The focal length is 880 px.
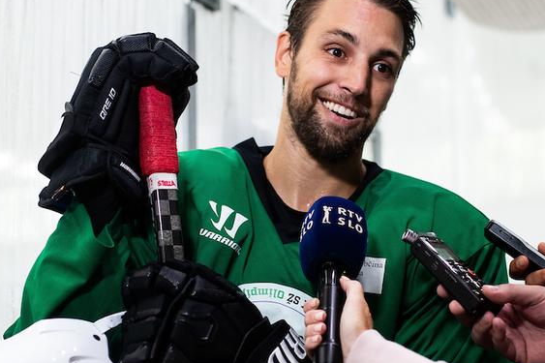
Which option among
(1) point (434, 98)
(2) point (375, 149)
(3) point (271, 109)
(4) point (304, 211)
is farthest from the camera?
(1) point (434, 98)

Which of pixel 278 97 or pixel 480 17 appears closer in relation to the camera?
pixel 278 97

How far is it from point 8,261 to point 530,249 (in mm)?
1286

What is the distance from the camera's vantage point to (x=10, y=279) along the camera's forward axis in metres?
2.19

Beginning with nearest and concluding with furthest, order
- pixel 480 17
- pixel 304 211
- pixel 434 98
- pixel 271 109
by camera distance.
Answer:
pixel 304 211, pixel 271 109, pixel 434 98, pixel 480 17

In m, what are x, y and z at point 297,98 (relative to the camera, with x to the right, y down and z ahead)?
(0.05, -0.18, 1.90)

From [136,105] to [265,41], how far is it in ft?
6.09

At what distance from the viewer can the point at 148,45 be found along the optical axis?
5.28 feet

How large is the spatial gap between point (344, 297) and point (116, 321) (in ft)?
1.33

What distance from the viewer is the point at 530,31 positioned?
22.2ft

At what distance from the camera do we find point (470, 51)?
6370 millimetres

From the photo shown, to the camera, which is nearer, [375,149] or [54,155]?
[54,155]

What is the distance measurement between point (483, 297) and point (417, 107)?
3.93 meters

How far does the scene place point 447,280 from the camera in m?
1.37

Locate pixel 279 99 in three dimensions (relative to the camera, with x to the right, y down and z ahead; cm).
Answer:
(3, -31, 340)

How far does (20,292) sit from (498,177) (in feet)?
15.0

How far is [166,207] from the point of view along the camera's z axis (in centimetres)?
149

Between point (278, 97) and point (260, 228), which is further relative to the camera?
point (278, 97)

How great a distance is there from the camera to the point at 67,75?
94.1 inches

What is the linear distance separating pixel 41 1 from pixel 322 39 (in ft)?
2.71

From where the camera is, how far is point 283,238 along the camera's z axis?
1691 millimetres

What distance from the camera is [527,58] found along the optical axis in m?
6.65

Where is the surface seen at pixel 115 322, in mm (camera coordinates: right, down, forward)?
(-259, 235, 1474)
